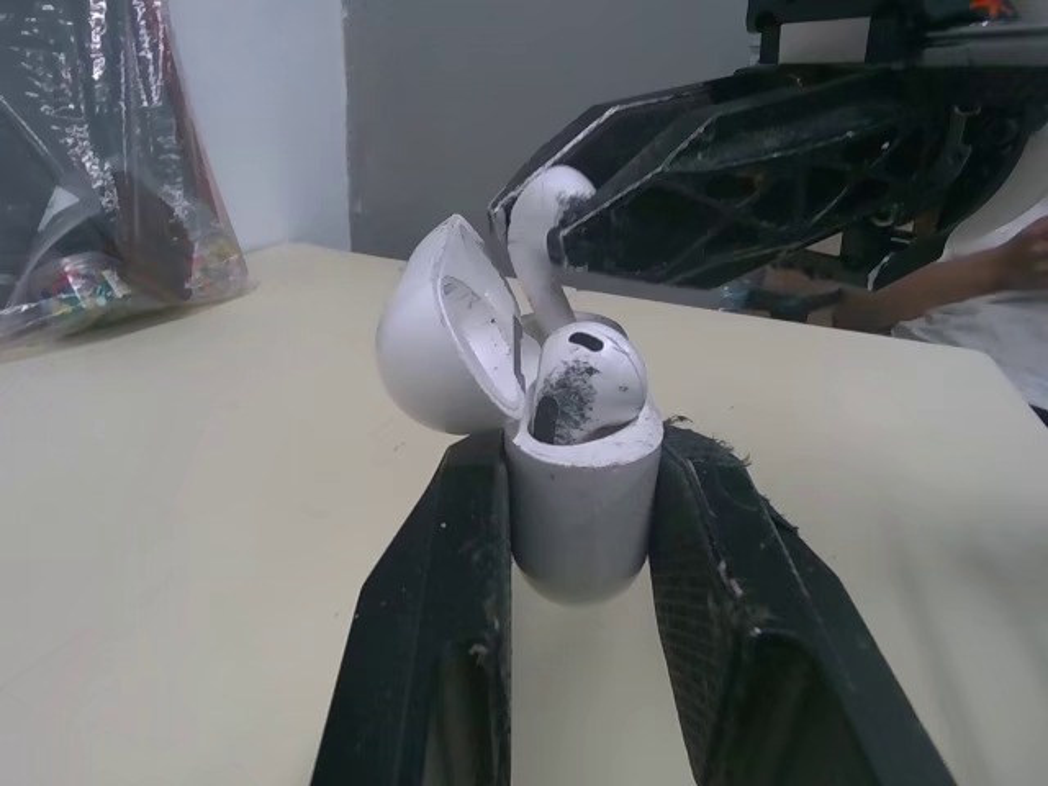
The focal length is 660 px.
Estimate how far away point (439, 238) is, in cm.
8.7
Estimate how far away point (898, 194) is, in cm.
11.5
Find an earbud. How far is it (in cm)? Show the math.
Position in the image: (591, 385)
Opposite edges: (588, 323), (588, 441)
Span in the image = 441 - 323 = 118 px
Real span ≈ 1.4 cm
Depth = focal length × real span / span in the image = 660 × 1.4 / 118 = 7.8 cm
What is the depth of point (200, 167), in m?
0.549
